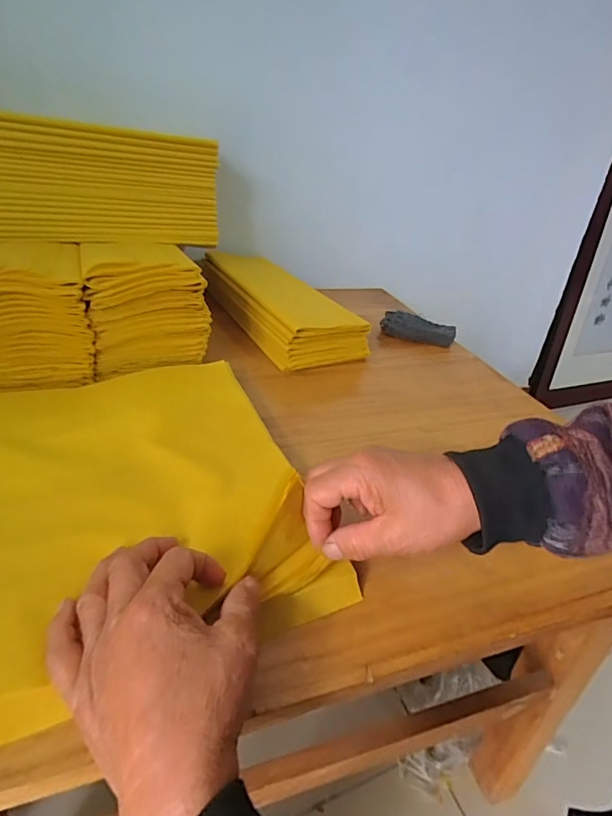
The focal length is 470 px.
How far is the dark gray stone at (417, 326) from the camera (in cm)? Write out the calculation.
Opposite edges: (381, 320), (454, 339)
Actual span ≈ 11.7 cm
Span in the image = sqrt((454 - 381)^2 + (339 - 320)^2) = 75 px
Distance from the camera = focal length * actual span / span in the image = 470 * 11.7 / 75 = 73.3 cm
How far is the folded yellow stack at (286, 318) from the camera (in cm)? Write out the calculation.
Opposite edges: (203, 257), (366, 358)
Actual span ≈ 29.1 cm
Span in the image = sqrt((366 - 203)^2 + (358 - 257)^2) = 192 px
Distance from the camera = focal length * actual span / span in the image = 470 * 29.1 / 192 = 71.2 cm
